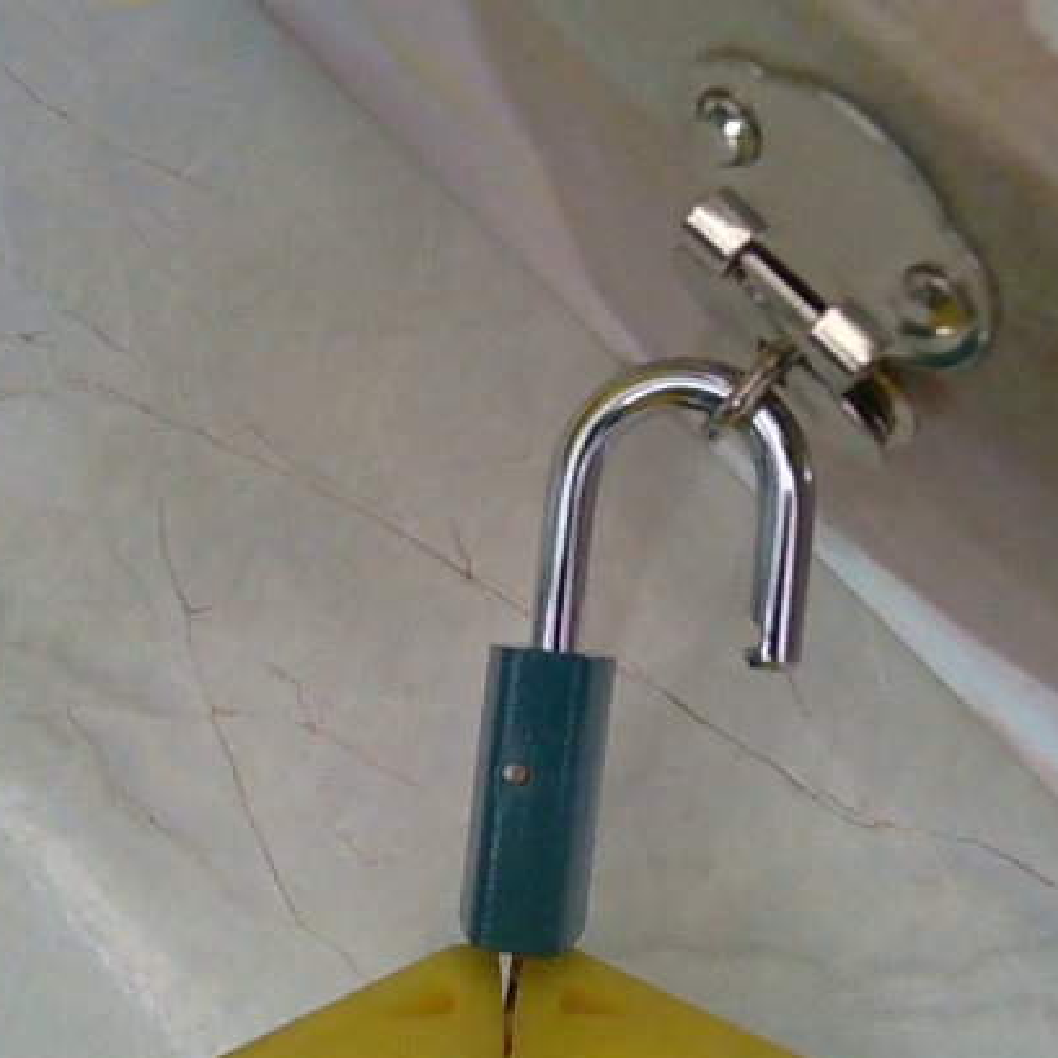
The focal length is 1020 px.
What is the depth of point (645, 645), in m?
0.13
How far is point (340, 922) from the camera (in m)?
0.13
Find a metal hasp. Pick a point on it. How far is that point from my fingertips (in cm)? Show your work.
Where the fingertips would meet: pixel (506, 1007), depth ≈ 9.3 cm
Metal hasp: pixel (826, 257), depth ≈ 6.7 cm
Forward = object depth − fingertip depth = 6.7 − 9.3 = -2.6 cm
Right of the fingertips ≈ 2.1 cm
Down from the fingertips ≈ -5.9 cm
Total distance = √(forward² + right² + down²) = √((-2.6)² + 2.1² + (-5.9)²) = 6.8 cm
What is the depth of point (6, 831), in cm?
14.1
